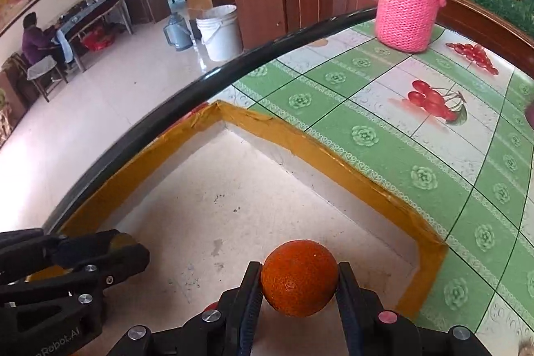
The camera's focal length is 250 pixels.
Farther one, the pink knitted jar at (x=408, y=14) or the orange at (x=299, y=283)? pink knitted jar
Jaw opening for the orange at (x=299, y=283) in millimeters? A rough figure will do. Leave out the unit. 35
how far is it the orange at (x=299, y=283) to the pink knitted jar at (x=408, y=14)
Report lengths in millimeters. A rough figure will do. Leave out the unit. 307
